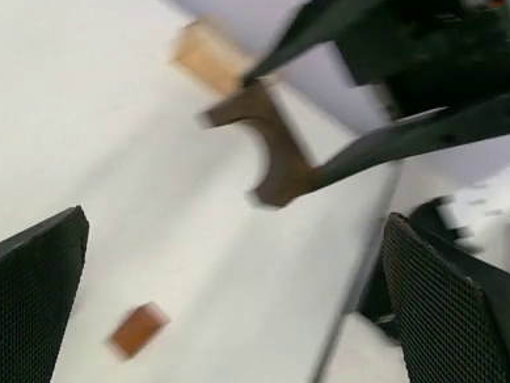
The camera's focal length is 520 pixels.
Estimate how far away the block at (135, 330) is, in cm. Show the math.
Physical span ≈ 5.6 cm
Endpoints: (118, 349), (157, 308)
Span in pixels = √((157 - 118)² + (349 - 308)²) = 57 px
Distance = focal length × physical span / span in pixels = 520 × 5.6 / 57 = 51.1 cm
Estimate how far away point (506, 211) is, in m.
0.575
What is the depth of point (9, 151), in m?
0.587
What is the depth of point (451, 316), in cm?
9.6
